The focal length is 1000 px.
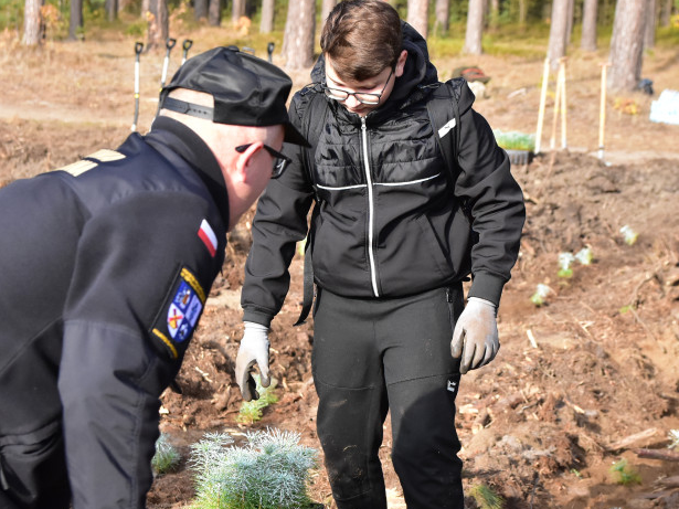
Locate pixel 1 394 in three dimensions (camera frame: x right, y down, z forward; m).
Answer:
(-0.62, 0.26, 1.83)

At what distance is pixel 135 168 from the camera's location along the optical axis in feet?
6.20

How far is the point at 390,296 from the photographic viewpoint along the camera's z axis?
11.3 ft

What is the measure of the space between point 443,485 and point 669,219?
337 inches

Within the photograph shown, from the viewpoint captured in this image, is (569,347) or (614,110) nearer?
(569,347)

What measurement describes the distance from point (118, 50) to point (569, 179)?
17.2 m

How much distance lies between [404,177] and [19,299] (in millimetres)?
1797

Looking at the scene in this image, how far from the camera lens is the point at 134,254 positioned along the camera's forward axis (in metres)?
1.78

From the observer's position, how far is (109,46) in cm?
2674

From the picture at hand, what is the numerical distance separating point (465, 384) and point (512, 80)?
1645cm

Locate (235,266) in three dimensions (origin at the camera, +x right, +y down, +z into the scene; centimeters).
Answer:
(-92, 11, 880)

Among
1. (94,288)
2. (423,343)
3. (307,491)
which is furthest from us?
(307,491)

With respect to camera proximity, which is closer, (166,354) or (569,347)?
(166,354)

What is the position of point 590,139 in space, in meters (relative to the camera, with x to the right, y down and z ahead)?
(4.06, -1.86, 16.27)

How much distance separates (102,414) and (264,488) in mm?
1877

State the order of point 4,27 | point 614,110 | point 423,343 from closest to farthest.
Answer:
1. point 423,343
2. point 614,110
3. point 4,27

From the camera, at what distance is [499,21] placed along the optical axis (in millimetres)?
37131

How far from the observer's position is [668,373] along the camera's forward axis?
730 cm

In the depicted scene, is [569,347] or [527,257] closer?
[569,347]

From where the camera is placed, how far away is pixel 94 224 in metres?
1.80

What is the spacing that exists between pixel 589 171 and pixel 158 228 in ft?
35.8

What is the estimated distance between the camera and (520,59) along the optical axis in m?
26.4

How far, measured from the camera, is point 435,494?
3.41 metres
